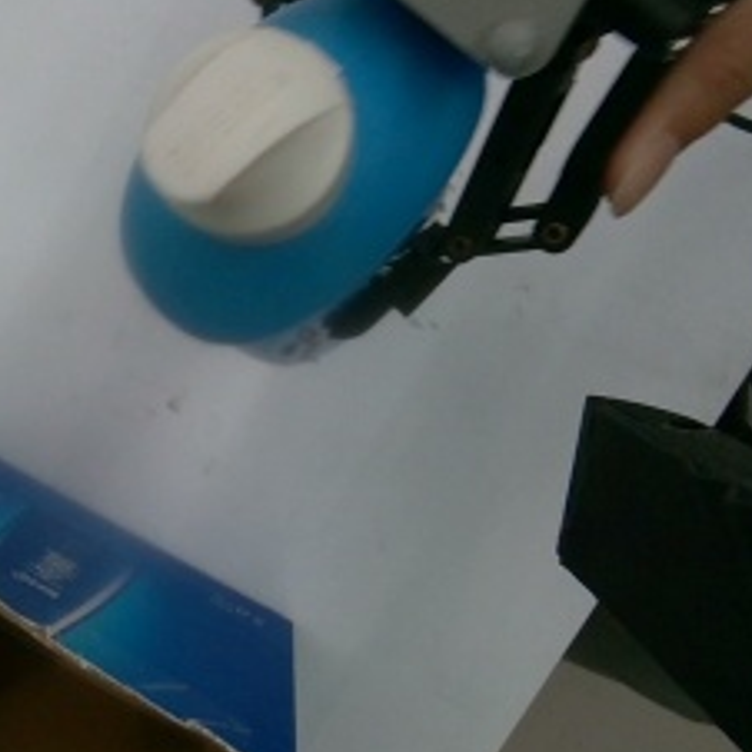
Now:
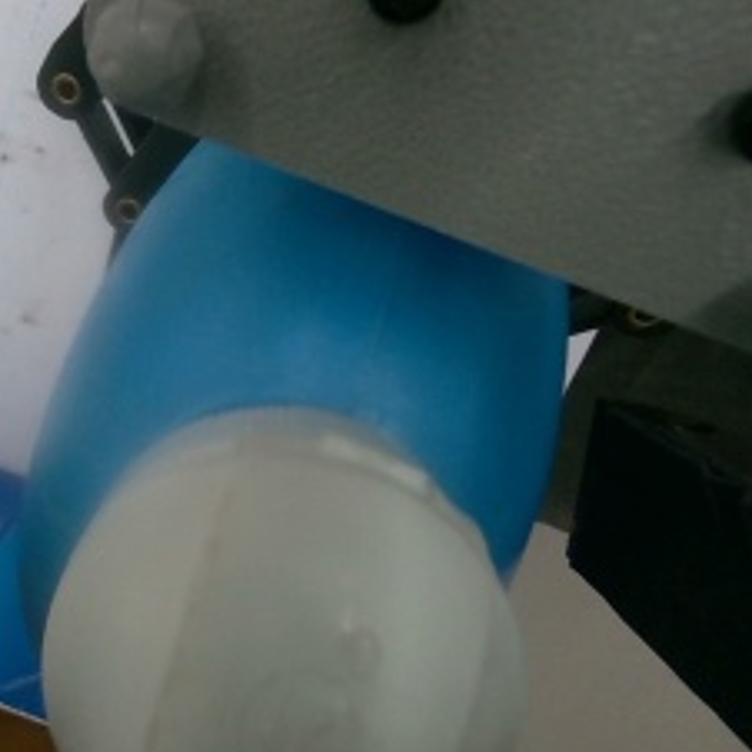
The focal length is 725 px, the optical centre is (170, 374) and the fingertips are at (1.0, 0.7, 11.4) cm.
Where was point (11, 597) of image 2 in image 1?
[150, 620]
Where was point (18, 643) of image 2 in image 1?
[155, 659]
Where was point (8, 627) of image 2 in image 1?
[149, 642]
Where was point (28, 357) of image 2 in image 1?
[168, 439]
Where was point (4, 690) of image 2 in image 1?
[148, 689]
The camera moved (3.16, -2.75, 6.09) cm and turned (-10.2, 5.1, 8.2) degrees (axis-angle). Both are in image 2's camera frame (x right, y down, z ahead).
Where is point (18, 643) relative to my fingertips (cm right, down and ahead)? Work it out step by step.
Same point in image 1: (155, 659)
Lens distortion: small
Without the rotation = (155, 659) rotated by (10.2, -5.1, -8.2) degrees = (123, 523)
Parallax in y = 523 - 643 = -120 px
Pixels from centre = 523 - 374 = 149 px
Depth = (focal length * move down - pixels from centre * move ahead) / parallax = (725 * (-2.75) - 149 * 6.09) / (-120) = (-1993.75 - 907.41) / (-120) = -2901.16 / (-120) = 24.2 cm
Right of the camera = (x - centre x) * depth / focal length = (18 - 170) * 24.2 / 725 = -5.1 cm
Down from the camera = (y - centre y) * depth / focal length = (643 - 374) * 24.2 / 725 = 9.0 cm
From the fingertips = (right, down, depth) - fingertips = (-5.1, 9.0, 24.2) - (1.0, 0.7, 11.4) = (-6.1, 8.3, 12.8) cm
If I closed now, would that point be between the fingertips? no
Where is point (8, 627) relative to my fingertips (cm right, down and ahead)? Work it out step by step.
Same point in image 1: (149, 642)
Lens distortion: small
Without the rotation = (149, 642) rotated by (10.2, -5.1, -8.2) degrees = (115, 509)
Parallax in y = 509 - 627 = -118 px
Pixels from centre = 509 - 374 = 135 px
Depth = (focal length * move down - pixels from centre * move ahead) / parallax = (725 * (-2.75) - 135 * 6.09) / (-118) = (-1993.75 - 822.15) / (-118) = -2815.9 / (-118) = 23.9 cm
Right of the camera = (x - centre x) * depth / focal length = (8 - 170) * 23.9 / 725 = -5.3 cm
Down from the camera = (y - centre y) * depth / focal length = (627 - 374) * 23.9 / 725 = 8.3 cm
From the fingertips = (right, down, depth) - fingertips = (-5.3, 8.3, 23.9) - (1.0, 0.7, 11.4) = (-6.3, 7.6, 12.5) cm
If I closed now, would that point be between the fingertips? no
